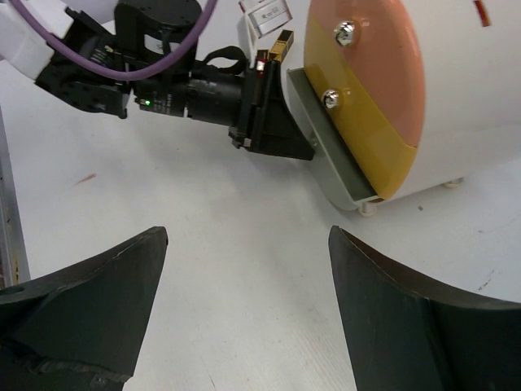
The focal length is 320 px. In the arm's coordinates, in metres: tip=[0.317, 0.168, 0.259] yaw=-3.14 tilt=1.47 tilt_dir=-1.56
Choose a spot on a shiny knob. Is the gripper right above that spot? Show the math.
Shiny knob: at (344, 32)
Where the gripper would land: (266, 335)
Gap right in the image ≈ 0.074 m
Gap up in the image ≈ 0.199 m
Image right, in the arm's axes = (cos(yaw), sin(yaw)) = (cos(-3.14), sin(-3.14)) = (-1.000, -0.002)
Image up, in the arm's axes = (-sin(yaw), cos(yaw)) = (0.002, -1.000)
Move = gap right × image right + gap up × image up = 0.074 × (-1.000, -0.002) + 0.199 × (0.002, -1.000) = (-0.074, -0.199) m
New position = tip + move = (0.317, 0.168) + (-0.074, -0.199) = (0.243, -0.031) m
Length of the move = √((-0.074)² + (-0.199)²) = 0.212 m
Lined up (within 0.02 m)? 0.212 ≥ 0.02, so no
